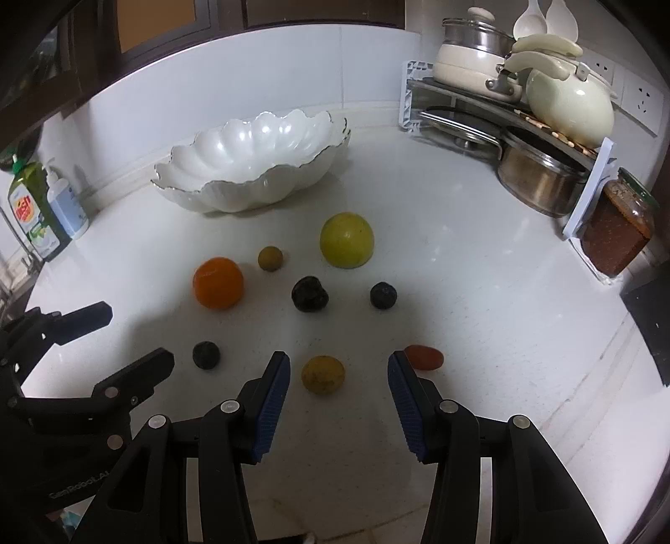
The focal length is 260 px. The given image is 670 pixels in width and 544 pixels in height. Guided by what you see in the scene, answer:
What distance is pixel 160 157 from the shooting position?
0.378 metres

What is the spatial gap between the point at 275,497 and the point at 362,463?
0.200 feet

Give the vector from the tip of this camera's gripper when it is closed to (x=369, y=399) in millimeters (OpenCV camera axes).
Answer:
(19, 39, 32)

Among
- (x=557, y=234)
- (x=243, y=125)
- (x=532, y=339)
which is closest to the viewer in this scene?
(x=532, y=339)

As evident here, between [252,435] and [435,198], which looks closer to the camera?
[252,435]

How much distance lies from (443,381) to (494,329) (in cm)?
6.9

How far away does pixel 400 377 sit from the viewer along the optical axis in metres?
0.098

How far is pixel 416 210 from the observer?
288mm

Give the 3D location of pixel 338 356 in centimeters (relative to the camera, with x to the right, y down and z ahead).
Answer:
(0.0, 5.0, 18.2)

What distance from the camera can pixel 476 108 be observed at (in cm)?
44.6

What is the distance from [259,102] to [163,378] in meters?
0.498

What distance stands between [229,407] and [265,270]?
0.567ft

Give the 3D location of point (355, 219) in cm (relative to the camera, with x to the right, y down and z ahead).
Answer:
(1.4, -5.6, 21.0)

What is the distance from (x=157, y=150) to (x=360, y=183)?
0.420m

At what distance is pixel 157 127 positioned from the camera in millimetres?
334

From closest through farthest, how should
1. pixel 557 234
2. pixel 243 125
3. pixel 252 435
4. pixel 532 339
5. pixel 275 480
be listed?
pixel 252 435 → pixel 275 480 → pixel 532 339 → pixel 557 234 → pixel 243 125

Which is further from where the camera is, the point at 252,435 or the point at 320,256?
the point at 320,256

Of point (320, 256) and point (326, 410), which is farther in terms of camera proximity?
point (320, 256)

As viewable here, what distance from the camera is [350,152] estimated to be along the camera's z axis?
39.9cm

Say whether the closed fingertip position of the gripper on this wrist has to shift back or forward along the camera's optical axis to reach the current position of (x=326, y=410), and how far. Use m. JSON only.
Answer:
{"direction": "forward", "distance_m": 0.028}

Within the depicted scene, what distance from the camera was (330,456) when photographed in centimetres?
13.8

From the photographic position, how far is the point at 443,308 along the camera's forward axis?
0.204m

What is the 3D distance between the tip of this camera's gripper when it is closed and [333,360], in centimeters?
3.3

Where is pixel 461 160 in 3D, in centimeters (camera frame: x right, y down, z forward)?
(22.7, -23.4, 39.5)

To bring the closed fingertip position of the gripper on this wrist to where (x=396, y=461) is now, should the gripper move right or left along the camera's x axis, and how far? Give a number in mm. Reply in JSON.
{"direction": "right", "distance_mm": 36}

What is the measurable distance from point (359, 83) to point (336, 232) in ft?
1.428

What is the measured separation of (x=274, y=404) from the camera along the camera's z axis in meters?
0.088
